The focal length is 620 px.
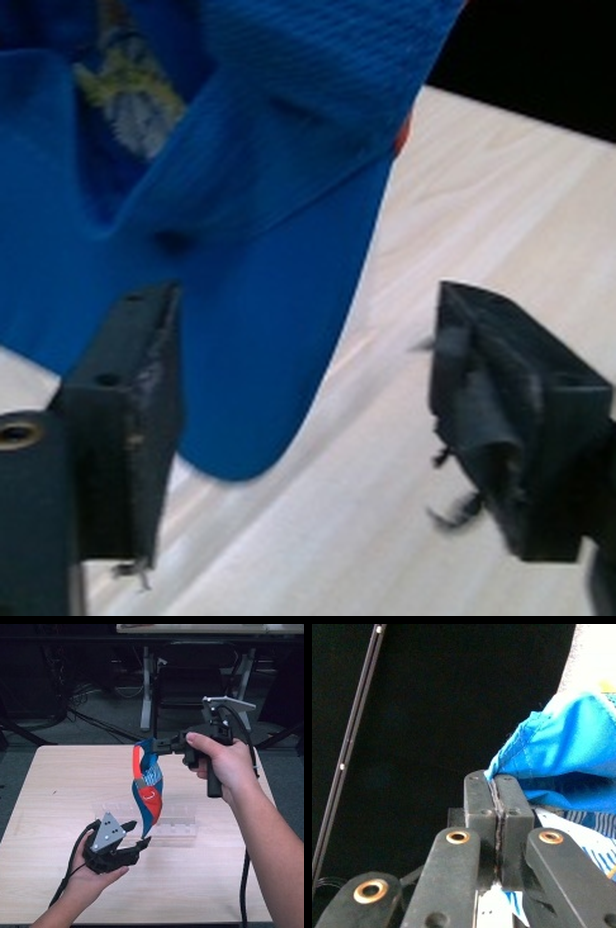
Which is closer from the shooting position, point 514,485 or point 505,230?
point 514,485

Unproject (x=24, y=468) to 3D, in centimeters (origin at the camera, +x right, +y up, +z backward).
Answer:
(-3.0, -1.7, -6.4)

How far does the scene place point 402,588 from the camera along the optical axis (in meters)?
0.241

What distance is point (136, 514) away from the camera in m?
0.076

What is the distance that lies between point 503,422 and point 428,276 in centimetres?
28.3

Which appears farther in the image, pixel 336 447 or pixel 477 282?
pixel 477 282

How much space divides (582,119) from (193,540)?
60.2cm

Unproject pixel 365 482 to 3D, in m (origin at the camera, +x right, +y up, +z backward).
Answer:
(0.024, -0.075, -0.272)

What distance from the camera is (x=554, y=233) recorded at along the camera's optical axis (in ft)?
1.284

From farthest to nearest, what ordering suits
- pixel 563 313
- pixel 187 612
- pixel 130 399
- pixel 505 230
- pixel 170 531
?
pixel 505 230 > pixel 563 313 > pixel 170 531 > pixel 187 612 > pixel 130 399

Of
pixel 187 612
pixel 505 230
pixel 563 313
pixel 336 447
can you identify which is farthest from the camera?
pixel 505 230

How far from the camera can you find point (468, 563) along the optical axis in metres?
0.248

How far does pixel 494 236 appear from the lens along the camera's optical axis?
388 mm

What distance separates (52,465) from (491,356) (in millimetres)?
59

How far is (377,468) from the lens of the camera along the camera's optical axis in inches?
10.87

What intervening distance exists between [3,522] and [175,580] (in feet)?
0.672

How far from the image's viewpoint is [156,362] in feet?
0.272

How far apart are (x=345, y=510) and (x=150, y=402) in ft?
0.652

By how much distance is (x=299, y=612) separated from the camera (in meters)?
0.233

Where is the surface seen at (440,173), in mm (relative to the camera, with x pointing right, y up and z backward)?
(90, 93, -437)

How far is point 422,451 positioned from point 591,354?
10.8 centimetres

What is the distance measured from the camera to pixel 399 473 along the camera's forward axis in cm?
27.5

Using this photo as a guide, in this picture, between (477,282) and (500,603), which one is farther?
(477,282)
